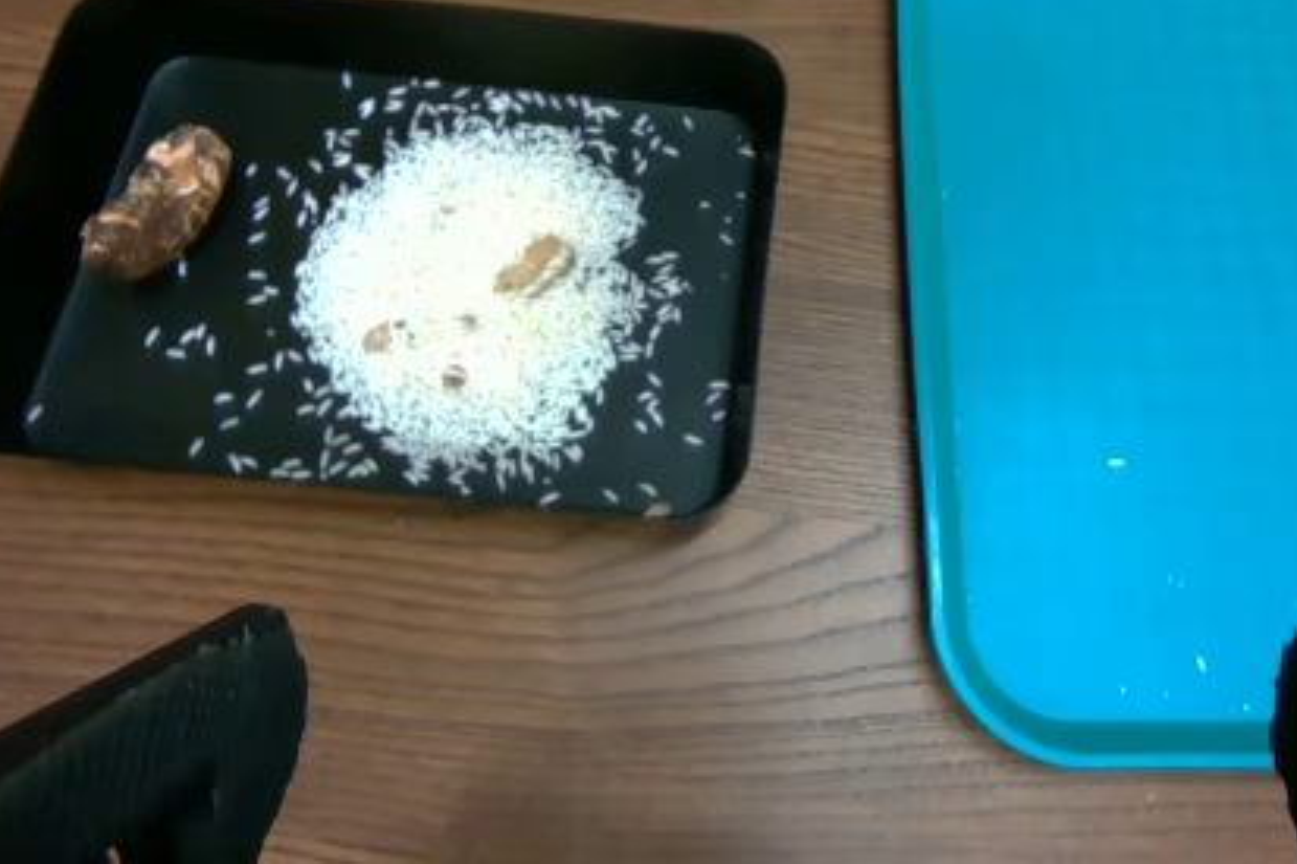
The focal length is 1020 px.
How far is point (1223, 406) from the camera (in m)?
0.39
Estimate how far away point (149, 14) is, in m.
0.39
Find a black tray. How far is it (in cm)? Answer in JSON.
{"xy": [42, 381], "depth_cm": 36.0}
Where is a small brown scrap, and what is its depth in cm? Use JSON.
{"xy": [139, 234], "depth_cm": 35.6}
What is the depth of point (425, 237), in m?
0.39
